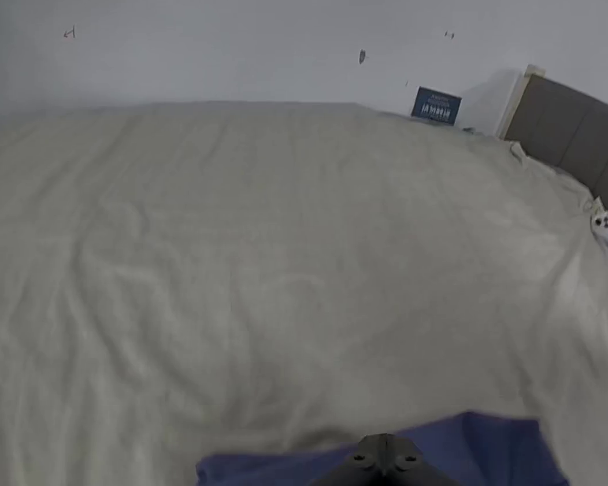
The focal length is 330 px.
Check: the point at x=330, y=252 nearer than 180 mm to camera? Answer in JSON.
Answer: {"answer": false}
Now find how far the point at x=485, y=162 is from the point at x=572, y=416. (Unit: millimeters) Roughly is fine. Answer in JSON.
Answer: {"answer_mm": 663}
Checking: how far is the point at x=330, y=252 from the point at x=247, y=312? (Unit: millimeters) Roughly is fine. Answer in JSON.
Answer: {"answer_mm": 120}
